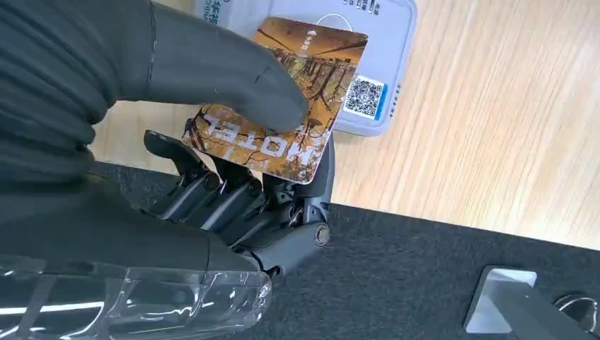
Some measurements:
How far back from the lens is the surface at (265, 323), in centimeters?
104.0 cm
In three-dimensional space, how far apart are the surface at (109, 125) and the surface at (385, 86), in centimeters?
16.4 cm
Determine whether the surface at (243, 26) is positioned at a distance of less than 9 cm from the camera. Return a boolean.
false
